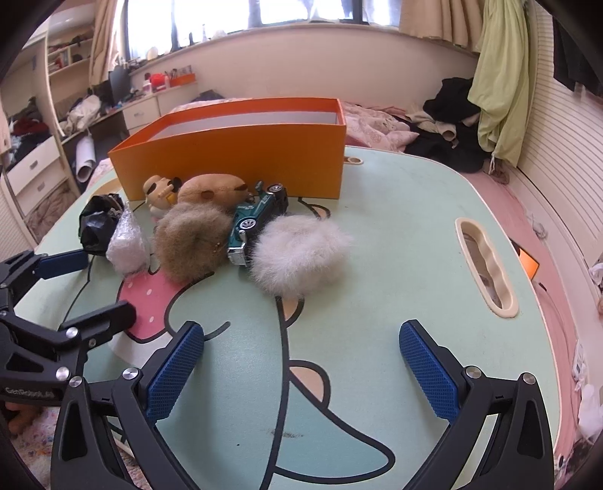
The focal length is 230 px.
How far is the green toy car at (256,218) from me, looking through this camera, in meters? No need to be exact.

0.14

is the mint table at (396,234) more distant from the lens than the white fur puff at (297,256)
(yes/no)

Yes

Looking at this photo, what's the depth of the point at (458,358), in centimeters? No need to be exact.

10

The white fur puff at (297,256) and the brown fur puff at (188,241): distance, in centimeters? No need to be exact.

7

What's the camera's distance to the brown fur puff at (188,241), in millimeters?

132

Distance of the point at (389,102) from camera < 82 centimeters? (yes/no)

No

